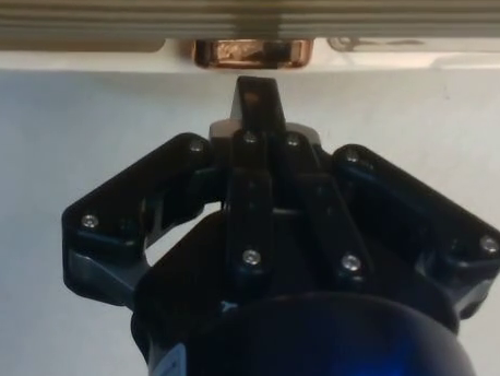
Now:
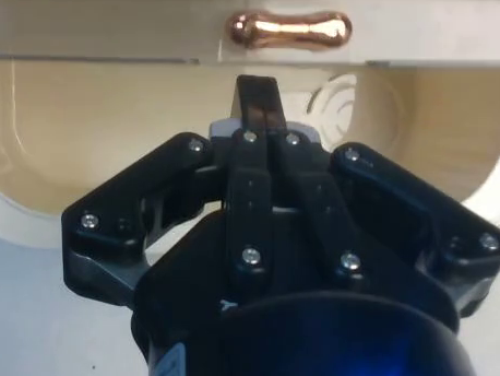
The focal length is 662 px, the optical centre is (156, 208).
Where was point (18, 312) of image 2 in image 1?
out of view
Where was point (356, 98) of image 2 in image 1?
out of view
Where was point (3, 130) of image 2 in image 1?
out of view
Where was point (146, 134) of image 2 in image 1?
out of view
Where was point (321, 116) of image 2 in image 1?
out of view
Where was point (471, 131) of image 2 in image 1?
out of view
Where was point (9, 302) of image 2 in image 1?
out of view
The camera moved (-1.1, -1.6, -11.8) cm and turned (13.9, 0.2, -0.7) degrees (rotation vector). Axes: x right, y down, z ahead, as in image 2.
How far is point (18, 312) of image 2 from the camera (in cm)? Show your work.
In image 1: out of view, so can't triangulate
Estimated depth ≈ 52.8 cm
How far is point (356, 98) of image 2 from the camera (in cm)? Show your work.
In image 1: out of view, so can't triangulate
Estimated depth ≈ 50.2 cm
